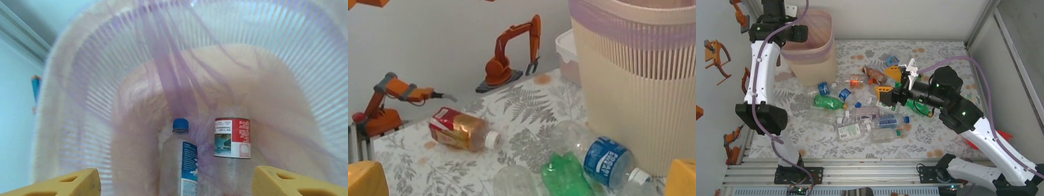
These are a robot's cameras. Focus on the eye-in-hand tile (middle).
- tool tip to the bin at column 672, row 65: 38.0 cm.
